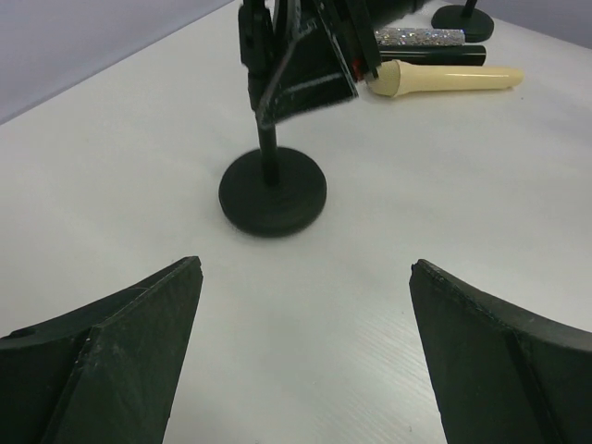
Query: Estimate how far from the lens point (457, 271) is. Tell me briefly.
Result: Estimated at 36.2 cm.
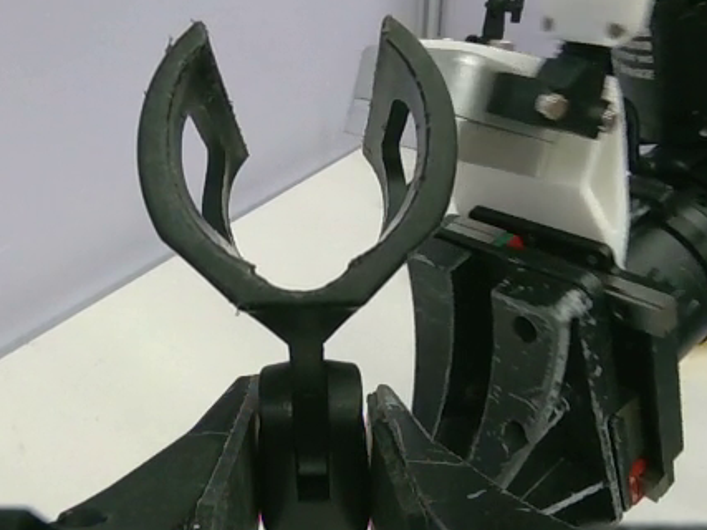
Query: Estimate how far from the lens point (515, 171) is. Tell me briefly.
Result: Estimated at 15.9 cm.
